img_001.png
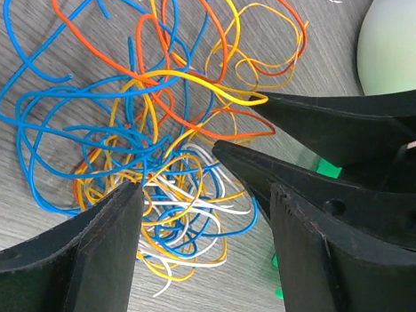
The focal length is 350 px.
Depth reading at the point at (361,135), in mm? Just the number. 191
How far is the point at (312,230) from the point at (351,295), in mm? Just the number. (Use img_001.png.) 27
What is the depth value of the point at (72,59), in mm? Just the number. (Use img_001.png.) 177
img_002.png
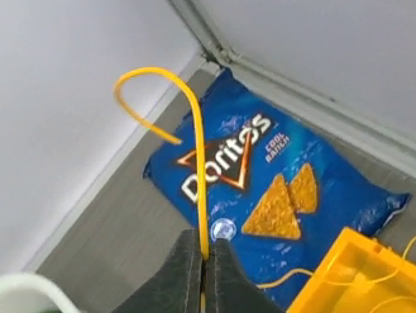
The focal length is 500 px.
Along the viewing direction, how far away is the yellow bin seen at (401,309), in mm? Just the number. 449
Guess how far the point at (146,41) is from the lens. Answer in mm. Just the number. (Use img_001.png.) 203
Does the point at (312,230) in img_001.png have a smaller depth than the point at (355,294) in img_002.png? yes
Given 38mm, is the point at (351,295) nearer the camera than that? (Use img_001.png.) no
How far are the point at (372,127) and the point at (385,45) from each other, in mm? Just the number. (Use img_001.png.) 211
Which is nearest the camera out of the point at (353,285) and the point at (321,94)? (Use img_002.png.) point at (353,285)
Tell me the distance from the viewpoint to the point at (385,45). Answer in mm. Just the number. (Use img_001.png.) 344
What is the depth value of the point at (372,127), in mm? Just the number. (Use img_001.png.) 180
